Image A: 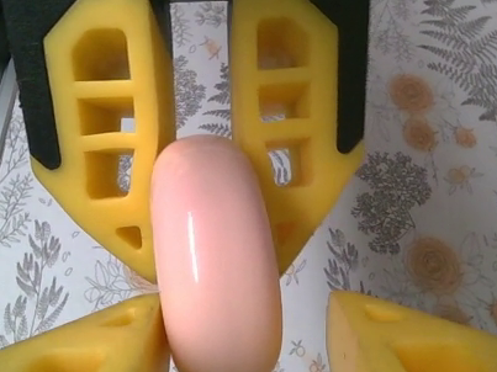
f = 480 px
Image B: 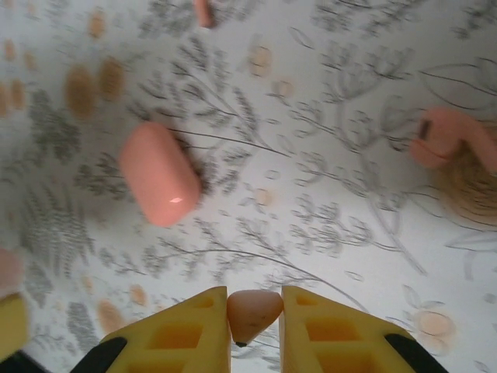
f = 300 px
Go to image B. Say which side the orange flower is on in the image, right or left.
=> left
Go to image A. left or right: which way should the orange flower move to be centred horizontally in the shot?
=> left
